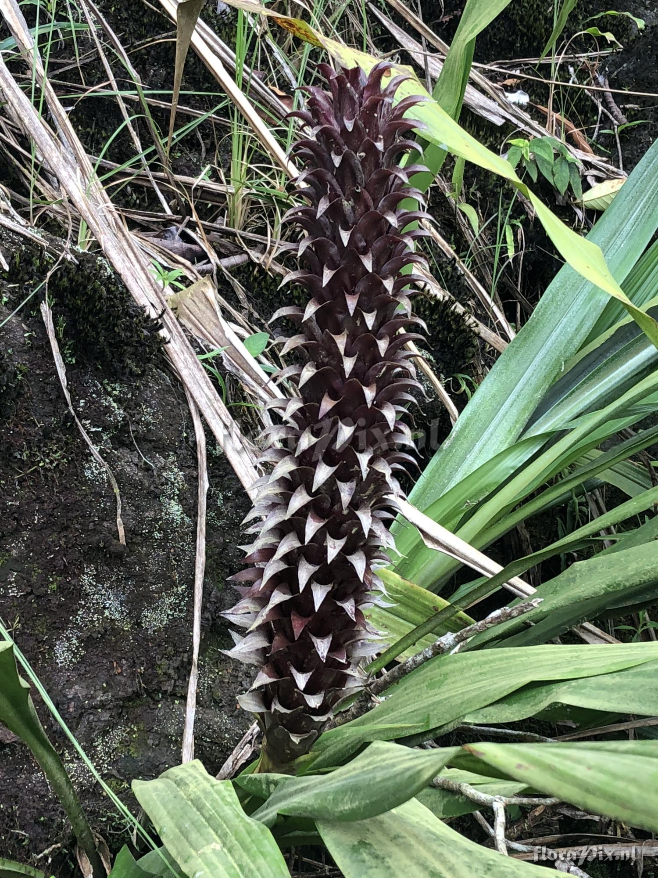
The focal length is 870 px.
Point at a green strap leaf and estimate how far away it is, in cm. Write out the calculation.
Pixel: (355, 785)
Endpoints: (255, 811), (457, 750)
Size in the image = √((457 − 255)² + (811 − 750)²) = 211 px
Real size ≈ 13.0 cm
Distance = focal length × real size ÷ size in the image = 870 × 13.0 ÷ 211 = 53.6 cm
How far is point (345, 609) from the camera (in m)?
0.687
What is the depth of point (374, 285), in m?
0.660
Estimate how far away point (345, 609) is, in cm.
68.7
